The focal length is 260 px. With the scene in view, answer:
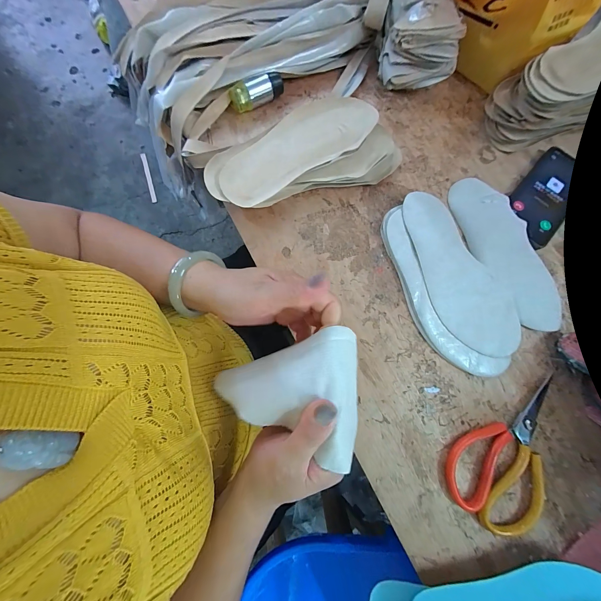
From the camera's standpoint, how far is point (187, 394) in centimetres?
24.0

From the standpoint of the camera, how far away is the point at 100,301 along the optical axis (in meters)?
0.190

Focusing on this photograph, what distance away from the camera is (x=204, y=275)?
0.780 feet

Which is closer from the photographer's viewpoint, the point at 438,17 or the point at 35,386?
the point at 35,386

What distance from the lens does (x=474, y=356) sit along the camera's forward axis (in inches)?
12.83

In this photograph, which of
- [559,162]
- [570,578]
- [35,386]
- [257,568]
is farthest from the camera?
[559,162]

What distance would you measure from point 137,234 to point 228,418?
9.11 inches

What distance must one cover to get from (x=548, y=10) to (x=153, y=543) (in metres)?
0.674

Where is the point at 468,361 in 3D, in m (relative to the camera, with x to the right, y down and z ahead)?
(0.211, 0.077, 0.326)

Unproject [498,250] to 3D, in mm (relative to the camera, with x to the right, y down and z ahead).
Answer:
(272, -68, 356)

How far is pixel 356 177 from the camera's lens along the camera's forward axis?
0.360 m

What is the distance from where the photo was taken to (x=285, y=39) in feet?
1.274

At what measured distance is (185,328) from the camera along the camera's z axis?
0.988 feet

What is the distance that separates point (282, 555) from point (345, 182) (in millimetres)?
517

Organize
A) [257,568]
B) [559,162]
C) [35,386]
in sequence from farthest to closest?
[559,162] > [257,568] > [35,386]

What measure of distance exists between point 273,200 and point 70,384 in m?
0.287

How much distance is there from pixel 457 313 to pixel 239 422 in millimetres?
298

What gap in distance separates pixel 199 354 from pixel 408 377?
253mm

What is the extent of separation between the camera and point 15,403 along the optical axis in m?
0.139

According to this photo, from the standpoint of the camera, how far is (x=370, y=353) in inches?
12.96

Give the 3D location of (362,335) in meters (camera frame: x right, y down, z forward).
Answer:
(0.080, 0.045, 0.334)

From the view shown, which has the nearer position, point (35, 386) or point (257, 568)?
point (35, 386)
